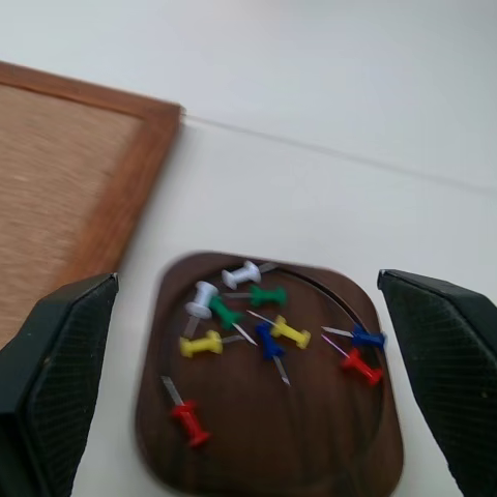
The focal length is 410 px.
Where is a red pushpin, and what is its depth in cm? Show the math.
Location: (184, 409)
Edges: (169, 378), (200, 444)
Span in pixels = √((200 - 169)² + (444 - 378)²) = 73 px
True span ≈ 2.4 cm
Distance = focal length × true span / span in pixels = 410 × 2.4 / 73 = 13.5 cm
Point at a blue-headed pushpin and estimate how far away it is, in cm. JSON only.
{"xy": [359, 337], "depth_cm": 16.4}
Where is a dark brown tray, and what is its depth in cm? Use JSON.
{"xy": [322, 437], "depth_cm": 14.1}
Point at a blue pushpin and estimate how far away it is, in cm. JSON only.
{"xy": [273, 351], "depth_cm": 15.5}
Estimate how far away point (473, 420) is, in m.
0.067
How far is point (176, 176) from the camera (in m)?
0.214
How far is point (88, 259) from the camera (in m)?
0.156
